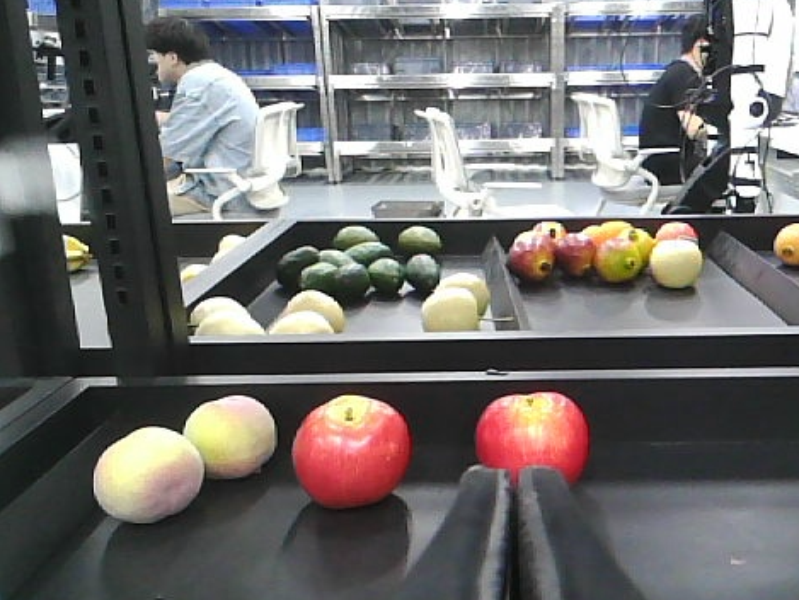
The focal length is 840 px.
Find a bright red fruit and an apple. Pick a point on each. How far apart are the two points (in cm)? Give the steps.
Bright red fruit: pixel (523, 430), depth ≈ 69.7 cm
Apple: pixel (353, 444), depth ≈ 68.3 cm
Difference in the image plane ≈ 13.9 cm
Depth difference = 69.7 − 68.3 = 1.4 cm
Total distance = √(difference in the image plane² + depth difference²) = √(13.9² + 1.4²) = 14.0 cm
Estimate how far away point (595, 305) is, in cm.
126.5
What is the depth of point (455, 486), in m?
0.753
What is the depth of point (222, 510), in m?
0.716
